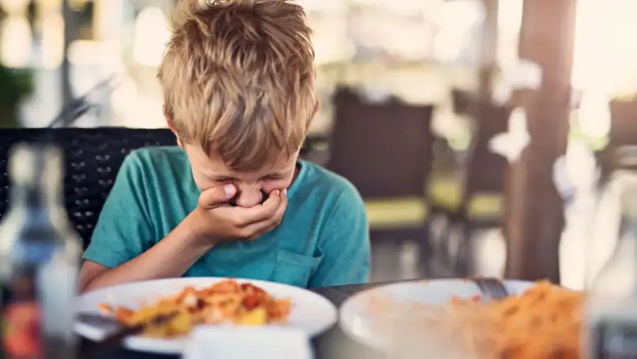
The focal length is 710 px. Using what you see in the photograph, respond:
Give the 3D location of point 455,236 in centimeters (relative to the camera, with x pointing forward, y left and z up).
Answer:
(354, -68, -29)

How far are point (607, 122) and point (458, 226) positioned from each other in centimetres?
99

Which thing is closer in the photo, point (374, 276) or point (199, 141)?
point (199, 141)

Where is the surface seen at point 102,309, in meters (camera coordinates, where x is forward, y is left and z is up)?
(0.75, 0.23, -0.14)

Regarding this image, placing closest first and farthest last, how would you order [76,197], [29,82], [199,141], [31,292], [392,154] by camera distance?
[31,292], [199,141], [76,197], [392,154], [29,82]

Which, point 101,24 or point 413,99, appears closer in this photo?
point 101,24

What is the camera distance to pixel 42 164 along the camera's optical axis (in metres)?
0.56

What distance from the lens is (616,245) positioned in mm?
614

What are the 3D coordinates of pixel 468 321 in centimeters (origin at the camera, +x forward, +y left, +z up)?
(70, -15, -14)

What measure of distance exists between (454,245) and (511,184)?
3.23 ft

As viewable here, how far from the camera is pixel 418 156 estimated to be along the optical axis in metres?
3.14

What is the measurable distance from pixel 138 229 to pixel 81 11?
294cm

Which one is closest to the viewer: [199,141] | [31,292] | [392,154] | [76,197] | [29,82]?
[31,292]

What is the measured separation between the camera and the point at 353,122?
313 centimetres

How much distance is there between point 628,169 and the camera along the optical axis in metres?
0.63

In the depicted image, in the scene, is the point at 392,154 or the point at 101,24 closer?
the point at 392,154

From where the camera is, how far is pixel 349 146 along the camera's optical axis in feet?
10.2

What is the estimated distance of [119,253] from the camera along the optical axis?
1.14 metres

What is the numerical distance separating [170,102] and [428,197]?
2.30 meters

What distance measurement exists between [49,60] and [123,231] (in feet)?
9.37

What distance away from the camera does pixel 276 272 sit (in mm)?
1229

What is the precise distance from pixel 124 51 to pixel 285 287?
3.35 meters

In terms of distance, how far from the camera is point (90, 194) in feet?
4.24
